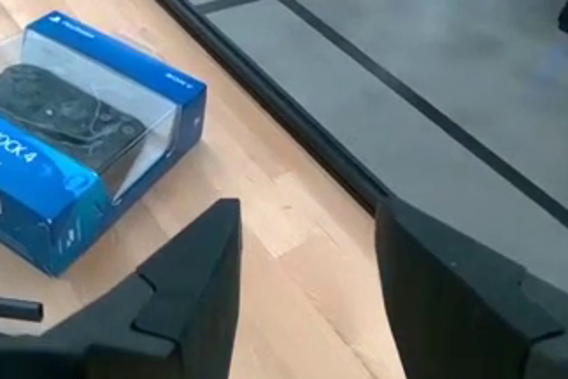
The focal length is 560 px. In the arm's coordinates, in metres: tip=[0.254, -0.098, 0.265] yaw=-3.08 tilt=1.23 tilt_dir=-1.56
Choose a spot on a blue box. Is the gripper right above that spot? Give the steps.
Blue box: at (42, 134)
Spot straight below the gripper: below the picture
Gap right in the picture ≈ -0.141 m
Gap up in the picture ≈ 0.254 m
Picture right, in the arm's axes = (cos(yaw), sin(yaw)) = (cos(-3.08), sin(-3.08)) = (-0.998, -0.062)
Picture up, in the arm's axes = (-sin(yaw), cos(yaw)) = (0.062, -0.998)
Move = gap right × picture right + gap up × picture up = -0.141 × (-0.998, -0.062) + 0.254 × (0.062, -0.998) = (0.156, -0.245) m
Goal = tip + move = (0.254, -0.098) + (0.156, -0.245) = (0.410, -0.343) m
Distance to move = √(0.156² + (-0.245)²) = 0.290 m
Lined up (within 0.02 m)? 0.290 ≥ 0.02, so no
